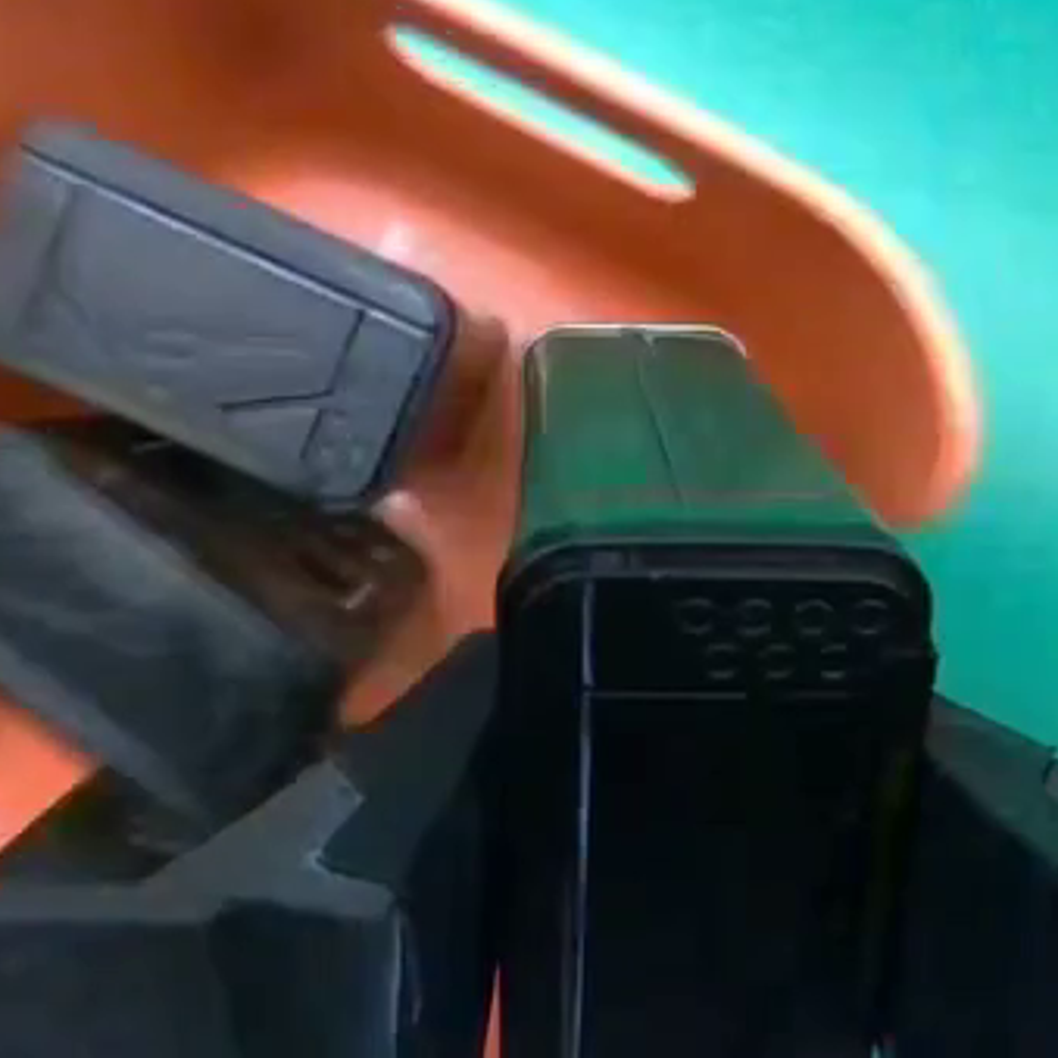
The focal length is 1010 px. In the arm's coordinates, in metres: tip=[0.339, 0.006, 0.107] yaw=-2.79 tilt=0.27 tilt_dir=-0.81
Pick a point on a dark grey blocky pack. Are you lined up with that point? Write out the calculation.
Dark grey blocky pack: pixel (700, 529)
Where the gripper would land: (651, 673)
Error right in the image ≈ 0.004 m
Error up in the image ≈ 0.020 m
Image right, in the arm's axes = (cos(yaw), sin(yaw)) = (cos(-2.79), sin(-2.79)) = (-0.939, -0.344)
Image up, in the arm's axes = (-sin(yaw), cos(yaw)) = (0.344, -0.939)
Move = error right × image right + error up × image up = 0.004 × (-0.939, -0.344) + 0.020 × (0.344, -0.939) = (0.003, -0.020) m
Target = tip + move = (0.339, 0.006) + (0.003, -0.020) = (0.342, -0.014) m
Distance to move = √(0.003² + (-0.020)²) = 0.02022 m
Lined up (within 0.02 m)? 0.02022 ≥ 0.02, so no
